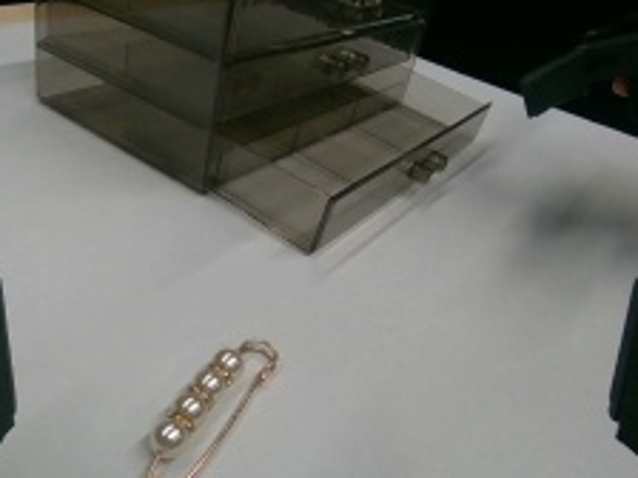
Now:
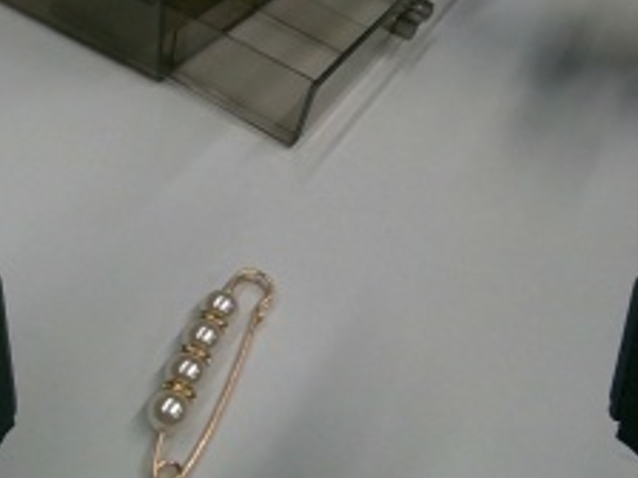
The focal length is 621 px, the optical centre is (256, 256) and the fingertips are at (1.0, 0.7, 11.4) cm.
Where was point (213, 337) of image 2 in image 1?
[217, 385]
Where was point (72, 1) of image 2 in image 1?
[142, 129]
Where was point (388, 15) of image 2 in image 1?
[404, 161]
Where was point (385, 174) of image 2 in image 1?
[393, 286]
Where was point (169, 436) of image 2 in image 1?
[165, 460]
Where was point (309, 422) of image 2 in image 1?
[297, 471]
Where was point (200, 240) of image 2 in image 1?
[218, 314]
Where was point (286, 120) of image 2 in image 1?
[308, 232]
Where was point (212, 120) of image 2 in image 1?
[244, 227]
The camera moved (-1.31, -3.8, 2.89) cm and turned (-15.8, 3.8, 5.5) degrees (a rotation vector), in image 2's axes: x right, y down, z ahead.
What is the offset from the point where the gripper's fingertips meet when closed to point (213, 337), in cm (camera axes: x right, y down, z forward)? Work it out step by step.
Same point in image 1: (217, 385)
Lens distortion: small
Corrected for the turn = (217, 385) rotated by (15.8, -3.8, -5.5) degrees = (181, 217)
Shift in y = 217 - 337 = -120 px
Pixels from centre = 217 - 256 = -39 px
Depth = (focal length * move down - pixels from centre * move ahead) / shift = (621 * (-3.8) - (-39) * 2.89) / (-120) = (-2359.8 - (-112.71)) / (-120) = -2247.09 / (-120) = 18.7 cm
Right of the camera = (x - centre x) * depth / focal length = (213 - 256) * 18.7 / 621 = -1.3 cm
Down from the camera = (y - centre y) * depth / focal length = (337 - 256) * 18.7 / 621 = 2.4 cm
From the fingertips = (right, down, depth) - fingertips = (-1.3, 2.4, 18.7) - (1.0, 0.7, 11.4) = (-2.3, 1.7, 7.3) cm
Between the fingers? no
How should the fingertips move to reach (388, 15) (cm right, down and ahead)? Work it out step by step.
Same point in image 1: (404, 161)
Lens distortion: small
Corrected for the turn = (404, 161) rotated by (15.8, -3.8, -5.5) degrees = (353, -37)
Shift in y = -37 - 15 = -52 px
Pixels from centre = -37 - 256 = -293 px
Depth = (focal length * move down - pixels from centre * move ahead) / shift = (621 * (-3.8) - (-293) * 2.89) / (-52) = (-2359.8 - (-846.77)) / (-52) = -1513.03 / (-52) = 29.1 cm
Right of the camera = (x - centre x) * depth / focal length = (388 - 256) * 29.1 / 621 = 6.2 cm
Down from the camera = (y - centre y) * depth / focal length = (15 - 256) * 29.1 / 621 = -11.3 cm
From the fingertips = (right, down, depth) - fingertips = (6.2, -11.3, 29.1) - (1.0, 0.7, 11.4) = (5.2, -12.0, 17.7) cm
Between the fingers? no
